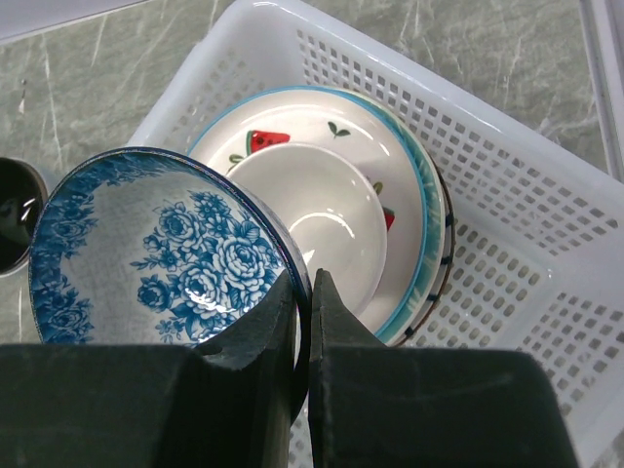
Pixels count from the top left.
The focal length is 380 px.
Question: If I'm looking through this camera, how far away is the spot at pixel (x=250, y=305)?
Answer: Around 17.3 centimeters

Question: Is the spot at pixel (x=253, y=78) less than 40 centimeters from the camera?
Answer: Yes

Question: From where the camera is, is the spot at pixel (x=275, y=286) the more distant one compared to the spot at pixel (x=505, y=318)?
Answer: No

Question: Camera-to-spot at pixel (x=142, y=110) range?
Answer: Around 41.7 centimeters

Question: Where along the depth axis is the spot at pixel (x=219, y=111), counting from the camera?
Answer: Around 31.0 centimeters

Question: From this vantage point, how far off is the spot at pixel (x=127, y=315)?
Answer: Around 17.3 centimeters

